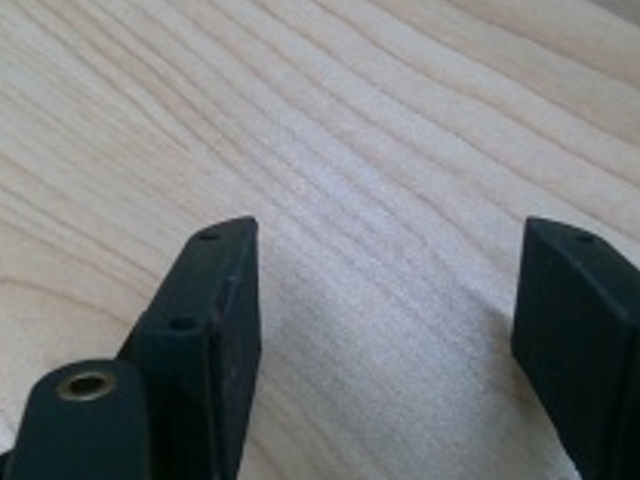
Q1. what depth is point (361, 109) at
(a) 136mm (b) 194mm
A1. a

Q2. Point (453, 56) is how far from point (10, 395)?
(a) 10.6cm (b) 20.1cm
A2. a

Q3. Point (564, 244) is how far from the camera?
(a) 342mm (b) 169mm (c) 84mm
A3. c

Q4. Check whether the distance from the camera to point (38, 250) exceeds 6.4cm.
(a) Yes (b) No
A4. a

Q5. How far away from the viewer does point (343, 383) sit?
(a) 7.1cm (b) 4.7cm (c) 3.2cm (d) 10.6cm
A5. d

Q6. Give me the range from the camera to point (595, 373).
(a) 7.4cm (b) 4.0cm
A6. a

